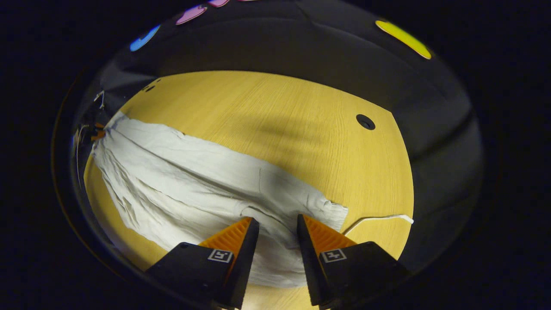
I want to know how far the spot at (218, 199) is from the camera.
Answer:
approximately 0.140 meters
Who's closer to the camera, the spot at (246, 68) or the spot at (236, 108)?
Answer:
the spot at (236, 108)
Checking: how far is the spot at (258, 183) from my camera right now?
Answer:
approximately 0.163 meters
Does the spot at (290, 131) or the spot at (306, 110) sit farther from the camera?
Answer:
the spot at (306, 110)
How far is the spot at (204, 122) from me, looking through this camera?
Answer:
approximately 0.223 meters
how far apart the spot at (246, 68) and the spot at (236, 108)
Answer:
approximately 0.239 meters
